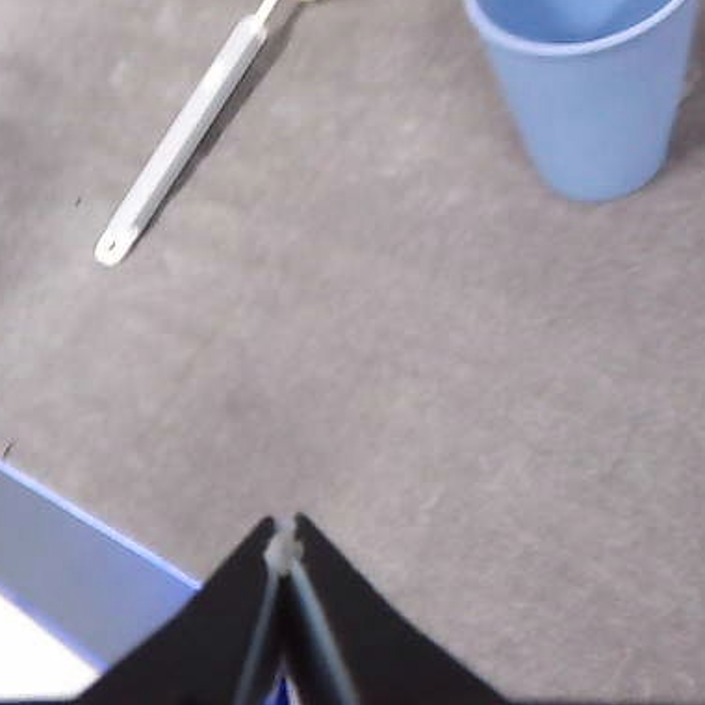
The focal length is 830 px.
- If the lens is focused on the brush at x=186, y=117, should I tell the photographer to turn the focus nearer or farther to sharpen the cup at x=589, y=56?
- nearer
- If you flipped this picture across its horizontal axis, on which side of the cup at x=589, y=56 would the brush at x=186, y=117 be: right or left?
- left
- When the wrist drifts right in the image from above the cup at x=589, y=56, is it going toward or away from the brush at x=186, y=117?
- away from
- Is it correct to say that the brush at x=186, y=117 sits nearer to the camera than the cup at x=589, y=56?
- no
